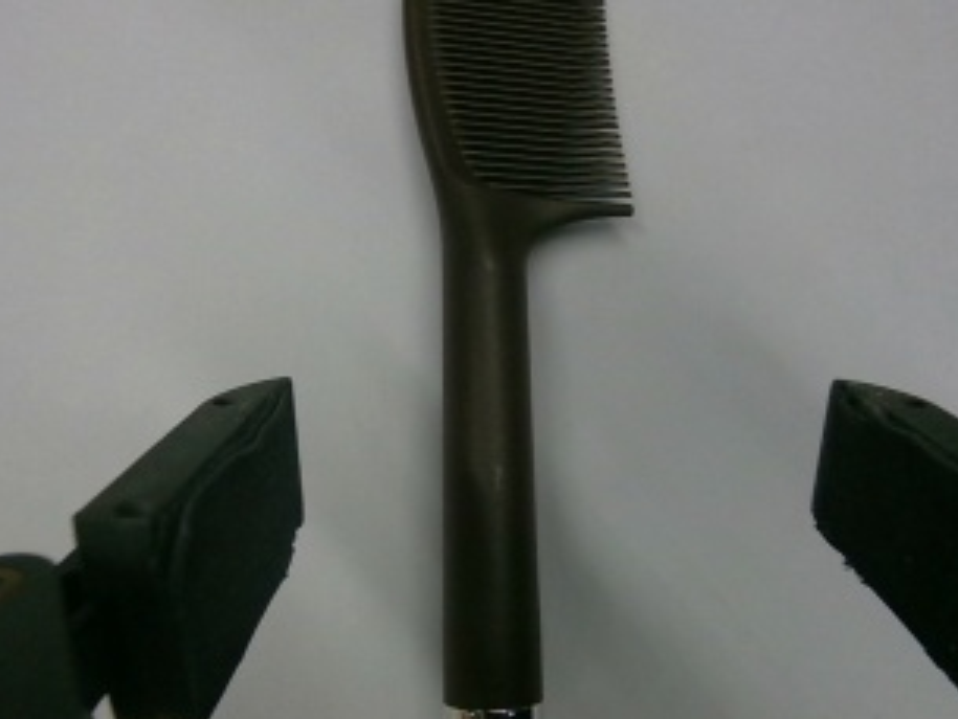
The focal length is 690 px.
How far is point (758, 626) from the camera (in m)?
0.148
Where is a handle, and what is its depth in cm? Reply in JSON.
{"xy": [491, 585], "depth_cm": 12.9}
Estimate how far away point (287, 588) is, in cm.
14.0
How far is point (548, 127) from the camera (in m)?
0.162
